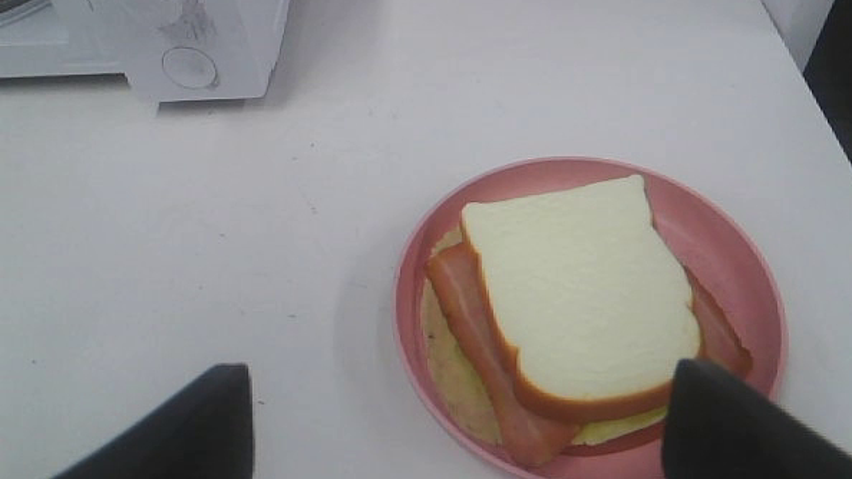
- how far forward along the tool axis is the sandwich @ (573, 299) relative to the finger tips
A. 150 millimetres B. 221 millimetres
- B
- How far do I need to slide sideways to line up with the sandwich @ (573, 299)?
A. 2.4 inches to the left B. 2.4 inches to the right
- B
